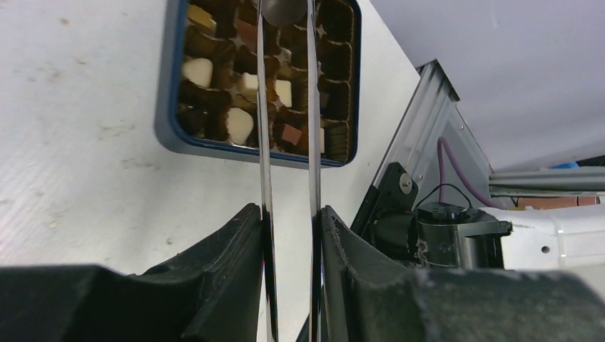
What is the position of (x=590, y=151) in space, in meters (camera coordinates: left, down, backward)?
(-0.511, -0.042, -0.538)

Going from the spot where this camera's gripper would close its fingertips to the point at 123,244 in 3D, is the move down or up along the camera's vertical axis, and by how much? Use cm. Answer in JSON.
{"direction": "down", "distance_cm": 3.8}

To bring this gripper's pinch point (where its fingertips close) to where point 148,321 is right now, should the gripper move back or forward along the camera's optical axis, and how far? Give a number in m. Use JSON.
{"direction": "back", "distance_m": 0.108}

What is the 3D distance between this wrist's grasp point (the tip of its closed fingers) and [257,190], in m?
0.170

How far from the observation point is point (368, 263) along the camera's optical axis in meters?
0.077

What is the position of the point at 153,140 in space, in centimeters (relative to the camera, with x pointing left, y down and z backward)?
(12.3, -2.9, -25.8)

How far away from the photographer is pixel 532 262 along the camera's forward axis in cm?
28.0

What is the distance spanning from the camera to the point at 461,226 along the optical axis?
0.287 m

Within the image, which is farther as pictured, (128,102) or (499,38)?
(499,38)

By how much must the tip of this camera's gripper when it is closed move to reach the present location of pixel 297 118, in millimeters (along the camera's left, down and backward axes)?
(-2, -71, -150)

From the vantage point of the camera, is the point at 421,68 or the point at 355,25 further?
the point at 421,68

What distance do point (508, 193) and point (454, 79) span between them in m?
0.263

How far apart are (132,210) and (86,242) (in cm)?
3.8

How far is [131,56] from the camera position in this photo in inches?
9.89

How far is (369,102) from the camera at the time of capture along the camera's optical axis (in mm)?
422

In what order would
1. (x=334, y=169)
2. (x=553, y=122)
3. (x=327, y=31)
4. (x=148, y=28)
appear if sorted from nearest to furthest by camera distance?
(x=148, y=28)
(x=327, y=31)
(x=334, y=169)
(x=553, y=122)

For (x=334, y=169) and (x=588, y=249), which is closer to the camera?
(x=588, y=249)

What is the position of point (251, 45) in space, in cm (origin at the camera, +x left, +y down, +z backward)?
(4.6, -12.2, -28.9)

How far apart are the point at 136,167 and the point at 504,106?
575mm

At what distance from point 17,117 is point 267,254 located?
0.209 meters

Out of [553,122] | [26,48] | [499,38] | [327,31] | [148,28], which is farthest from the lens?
[553,122]

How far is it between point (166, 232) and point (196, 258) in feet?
0.658

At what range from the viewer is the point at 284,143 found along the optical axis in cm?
29.5

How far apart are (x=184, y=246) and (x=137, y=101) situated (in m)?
0.128

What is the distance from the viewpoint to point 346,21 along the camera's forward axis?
1.093 ft

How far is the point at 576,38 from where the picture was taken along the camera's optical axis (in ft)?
1.371

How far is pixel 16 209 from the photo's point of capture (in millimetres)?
206
